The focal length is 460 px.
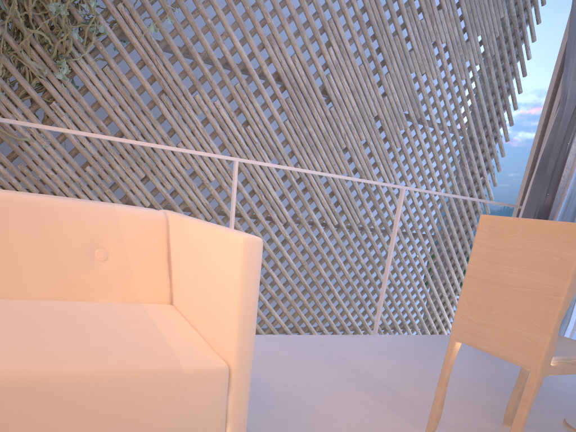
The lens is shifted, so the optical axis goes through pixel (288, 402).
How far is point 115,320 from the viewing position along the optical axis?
63 cm

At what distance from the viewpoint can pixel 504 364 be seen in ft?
4.89

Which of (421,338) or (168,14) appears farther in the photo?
(168,14)

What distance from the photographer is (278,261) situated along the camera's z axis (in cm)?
315

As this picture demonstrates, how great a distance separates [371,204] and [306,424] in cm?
431

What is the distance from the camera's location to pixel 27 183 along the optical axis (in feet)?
7.48

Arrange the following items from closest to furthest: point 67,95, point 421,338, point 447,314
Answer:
point 421,338 < point 67,95 < point 447,314

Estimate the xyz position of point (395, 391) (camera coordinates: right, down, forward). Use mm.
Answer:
(261, -25, 1129)

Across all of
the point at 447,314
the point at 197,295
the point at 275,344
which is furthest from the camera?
the point at 447,314

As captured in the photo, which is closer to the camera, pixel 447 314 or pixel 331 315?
pixel 331 315

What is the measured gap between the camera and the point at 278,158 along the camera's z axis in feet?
9.44

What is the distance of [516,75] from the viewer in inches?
141

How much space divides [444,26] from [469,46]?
277 mm

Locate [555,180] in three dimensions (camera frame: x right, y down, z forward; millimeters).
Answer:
(913, -757, 1580)

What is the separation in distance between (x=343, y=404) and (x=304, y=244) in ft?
8.04

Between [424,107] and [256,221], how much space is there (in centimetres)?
266

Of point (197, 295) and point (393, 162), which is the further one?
point (393, 162)

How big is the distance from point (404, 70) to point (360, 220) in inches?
38.2

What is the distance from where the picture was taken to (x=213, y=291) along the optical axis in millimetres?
593

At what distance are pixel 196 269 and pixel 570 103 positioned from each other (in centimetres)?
155

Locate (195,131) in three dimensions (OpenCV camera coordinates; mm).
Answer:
(-515, -1504, 2576)

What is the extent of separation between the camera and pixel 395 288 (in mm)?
3796

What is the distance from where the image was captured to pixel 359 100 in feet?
9.83
